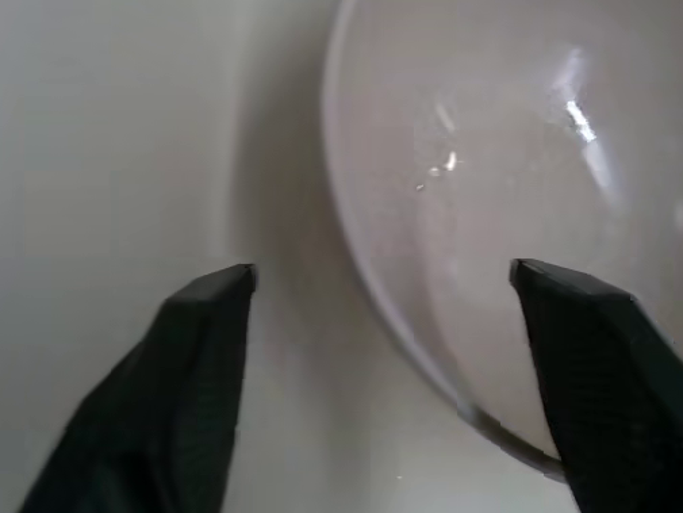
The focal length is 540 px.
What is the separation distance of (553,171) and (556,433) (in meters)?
0.093

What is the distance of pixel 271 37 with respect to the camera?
155 millimetres

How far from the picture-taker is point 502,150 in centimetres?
15.2

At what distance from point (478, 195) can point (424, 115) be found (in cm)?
2.7

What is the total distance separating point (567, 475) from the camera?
0.081m

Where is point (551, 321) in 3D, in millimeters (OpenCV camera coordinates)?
(34, 10, 85)

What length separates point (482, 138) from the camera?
0.151m

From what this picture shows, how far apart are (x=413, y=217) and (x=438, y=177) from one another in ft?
0.047

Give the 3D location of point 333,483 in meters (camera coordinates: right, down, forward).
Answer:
(-0.002, 0.054, 0.128)

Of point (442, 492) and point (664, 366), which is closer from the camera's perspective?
point (664, 366)

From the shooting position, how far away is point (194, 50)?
15.1cm

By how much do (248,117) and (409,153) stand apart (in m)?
0.046

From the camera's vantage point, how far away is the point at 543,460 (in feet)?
0.295

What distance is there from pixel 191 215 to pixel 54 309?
3.8 cm

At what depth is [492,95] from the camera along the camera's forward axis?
15.1cm

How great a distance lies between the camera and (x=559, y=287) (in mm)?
83

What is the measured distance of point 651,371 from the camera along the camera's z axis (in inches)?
2.45

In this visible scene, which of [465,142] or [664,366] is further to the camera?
[465,142]

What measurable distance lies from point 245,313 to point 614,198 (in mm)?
117

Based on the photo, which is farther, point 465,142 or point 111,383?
point 465,142

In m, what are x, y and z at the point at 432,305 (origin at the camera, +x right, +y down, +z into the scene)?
(0.023, 0.012, 0.138)
